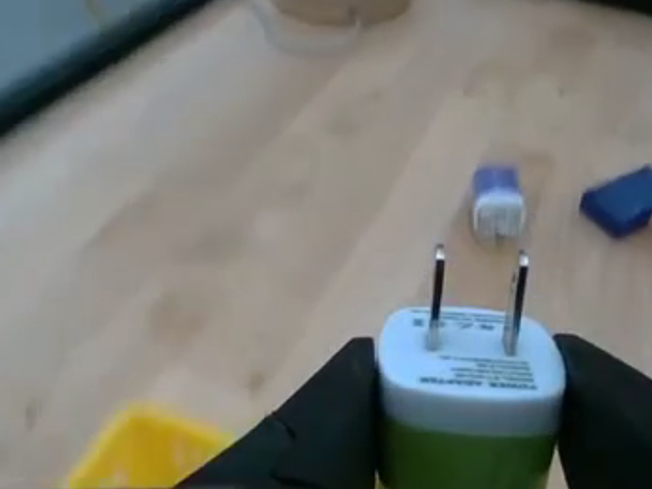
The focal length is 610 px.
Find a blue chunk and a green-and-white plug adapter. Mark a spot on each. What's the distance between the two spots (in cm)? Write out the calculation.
Blue chunk: pixel (621, 205), depth ≈ 37.1 cm
Green-and-white plug adapter: pixel (471, 368), depth ≈ 9.2 cm
Gap in the image plane ≈ 13.1 cm
Depth gap = 37.1 − 9.2 = 27.9 cm
Distance = √(gap in the image plane² + depth gap²) = √(13.1² + 27.9²) = 30.8 cm
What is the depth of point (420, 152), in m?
0.425
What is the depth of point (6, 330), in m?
0.298
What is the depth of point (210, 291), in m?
0.325
